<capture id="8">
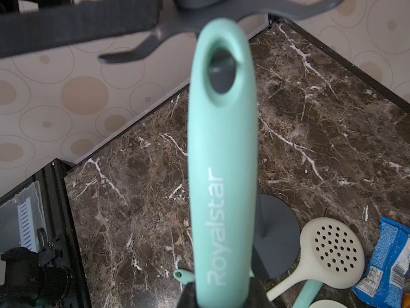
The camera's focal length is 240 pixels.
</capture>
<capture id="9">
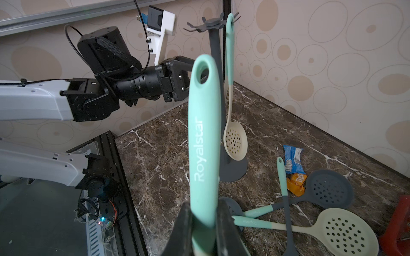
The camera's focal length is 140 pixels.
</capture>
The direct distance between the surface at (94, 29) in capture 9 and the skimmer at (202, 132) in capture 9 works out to 632mm.
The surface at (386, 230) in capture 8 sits 351mm from the camera.
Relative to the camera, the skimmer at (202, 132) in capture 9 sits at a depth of 82mm.
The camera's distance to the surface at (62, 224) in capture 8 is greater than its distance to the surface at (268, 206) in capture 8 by 138mm.
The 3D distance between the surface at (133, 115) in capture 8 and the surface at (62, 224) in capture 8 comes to 316mm.
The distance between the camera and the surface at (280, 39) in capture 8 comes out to 613mm.
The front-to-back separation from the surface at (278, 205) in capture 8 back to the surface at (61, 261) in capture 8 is 94mm.
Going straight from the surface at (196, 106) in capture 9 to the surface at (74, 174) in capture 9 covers 436mm.
